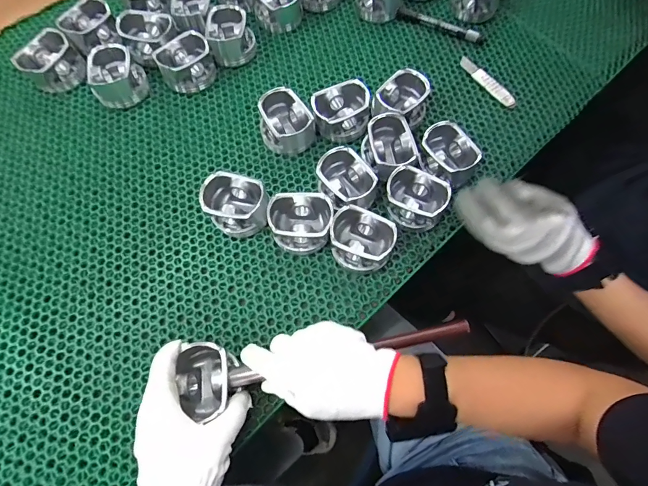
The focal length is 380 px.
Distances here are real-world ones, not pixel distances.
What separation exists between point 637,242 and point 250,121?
23.11 inches

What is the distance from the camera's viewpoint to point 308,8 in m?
0.620

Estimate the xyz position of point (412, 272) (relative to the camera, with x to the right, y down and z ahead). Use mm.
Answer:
(111, 36, 466)

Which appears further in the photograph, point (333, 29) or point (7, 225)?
point (333, 29)

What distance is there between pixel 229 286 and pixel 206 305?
3.5cm

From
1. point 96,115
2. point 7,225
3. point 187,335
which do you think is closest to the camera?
point 187,335

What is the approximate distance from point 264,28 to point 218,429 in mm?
575

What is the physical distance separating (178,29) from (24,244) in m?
0.368

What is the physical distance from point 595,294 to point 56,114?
29.59 inches

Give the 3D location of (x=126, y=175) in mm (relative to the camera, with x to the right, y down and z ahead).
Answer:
(-264, -91, 527)

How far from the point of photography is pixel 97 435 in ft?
1.356

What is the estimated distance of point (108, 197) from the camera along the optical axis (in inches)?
20.35

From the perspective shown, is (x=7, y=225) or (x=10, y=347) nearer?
(x=10, y=347)

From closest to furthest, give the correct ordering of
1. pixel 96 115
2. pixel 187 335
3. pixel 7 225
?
1. pixel 187 335
2. pixel 7 225
3. pixel 96 115

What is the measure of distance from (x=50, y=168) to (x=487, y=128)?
60.6 centimetres

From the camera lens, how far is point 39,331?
45.6 centimetres

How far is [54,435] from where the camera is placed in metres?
0.413

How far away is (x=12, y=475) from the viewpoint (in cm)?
40.1

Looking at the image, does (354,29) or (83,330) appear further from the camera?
(354,29)

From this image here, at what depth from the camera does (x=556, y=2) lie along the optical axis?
2.015ft

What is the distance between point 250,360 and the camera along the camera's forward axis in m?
0.396

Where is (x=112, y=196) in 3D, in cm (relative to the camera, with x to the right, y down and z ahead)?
(-27.8, -6.3, 51.9)

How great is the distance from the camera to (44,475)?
1.313ft
